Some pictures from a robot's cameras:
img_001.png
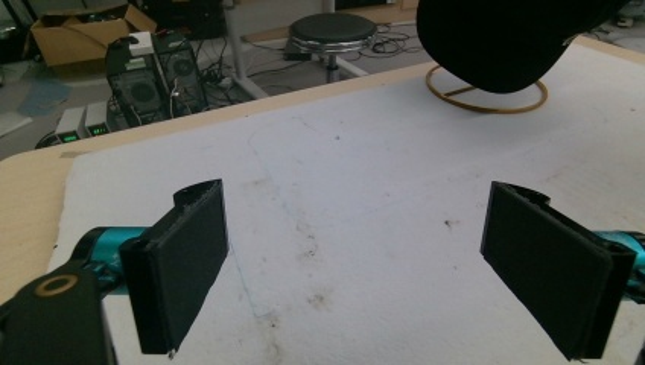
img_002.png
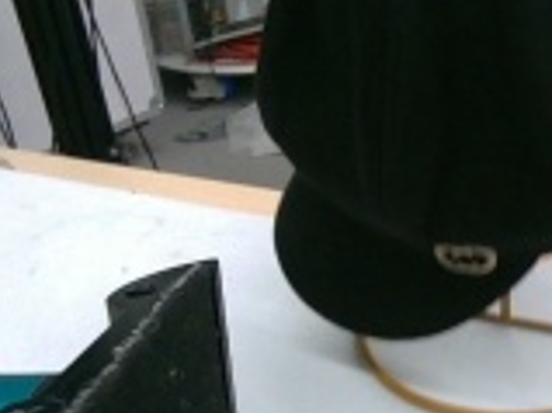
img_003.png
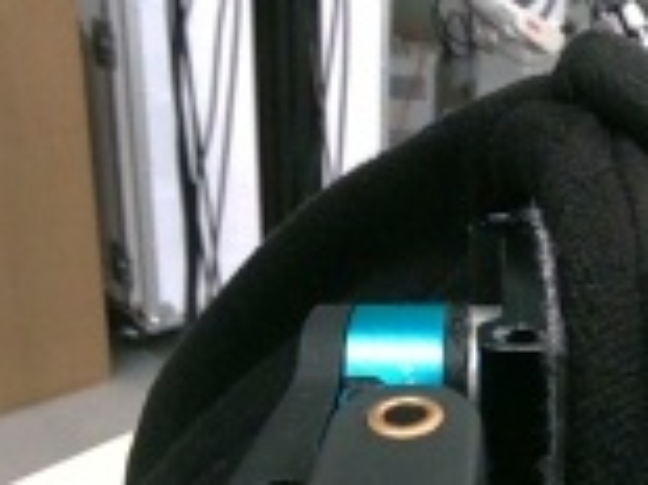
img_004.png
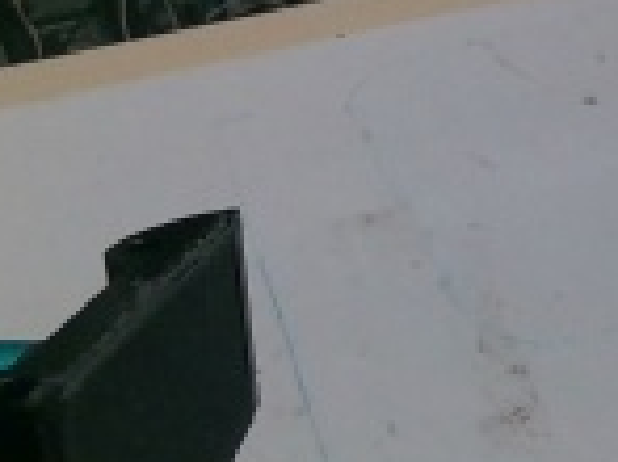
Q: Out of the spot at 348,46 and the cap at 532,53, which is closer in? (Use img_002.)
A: the cap at 532,53
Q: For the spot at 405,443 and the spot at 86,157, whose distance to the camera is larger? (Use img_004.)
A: the spot at 86,157
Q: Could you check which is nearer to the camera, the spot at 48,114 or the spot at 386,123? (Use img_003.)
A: the spot at 48,114
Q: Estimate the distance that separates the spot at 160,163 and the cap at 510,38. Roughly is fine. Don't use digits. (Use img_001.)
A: thirty-nine centimetres
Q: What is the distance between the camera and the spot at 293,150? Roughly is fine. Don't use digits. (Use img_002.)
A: thirty centimetres
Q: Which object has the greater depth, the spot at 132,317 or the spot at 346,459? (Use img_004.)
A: the spot at 346,459
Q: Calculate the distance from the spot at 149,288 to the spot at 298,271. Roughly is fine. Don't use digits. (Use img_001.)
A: nineteen centimetres
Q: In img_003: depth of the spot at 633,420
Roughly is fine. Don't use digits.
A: eight centimetres
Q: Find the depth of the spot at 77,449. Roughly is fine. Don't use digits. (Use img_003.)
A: one hundred ninety-five centimetres
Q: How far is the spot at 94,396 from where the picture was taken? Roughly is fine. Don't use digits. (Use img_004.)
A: seven centimetres
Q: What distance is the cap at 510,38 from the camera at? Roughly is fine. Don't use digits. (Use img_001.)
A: thirty-five centimetres
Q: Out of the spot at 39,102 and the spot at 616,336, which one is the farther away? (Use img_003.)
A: the spot at 39,102
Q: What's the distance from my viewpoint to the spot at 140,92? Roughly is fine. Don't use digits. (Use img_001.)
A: one hundred thirty centimetres
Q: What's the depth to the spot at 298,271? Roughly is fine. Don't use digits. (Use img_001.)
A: twenty-five centimetres
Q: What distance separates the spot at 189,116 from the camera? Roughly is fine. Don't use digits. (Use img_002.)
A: two hundred eighty-eight centimetres
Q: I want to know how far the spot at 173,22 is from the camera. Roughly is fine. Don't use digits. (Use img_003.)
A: one hundred twenty-nine centimetres
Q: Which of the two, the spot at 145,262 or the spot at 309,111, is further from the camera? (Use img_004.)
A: the spot at 309,111
